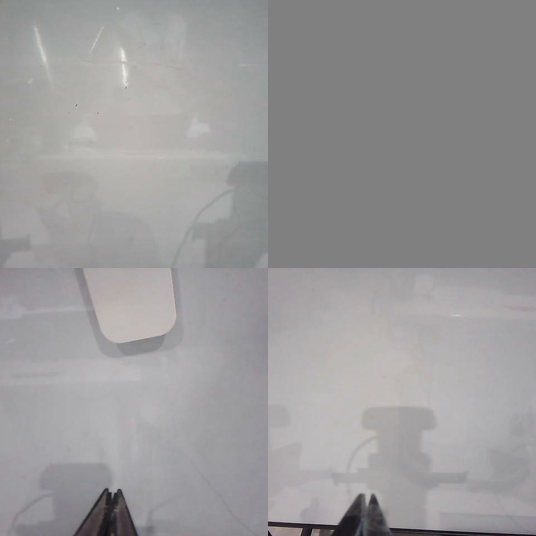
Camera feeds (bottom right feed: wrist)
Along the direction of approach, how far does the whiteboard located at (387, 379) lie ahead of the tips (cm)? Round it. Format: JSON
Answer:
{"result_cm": 16}
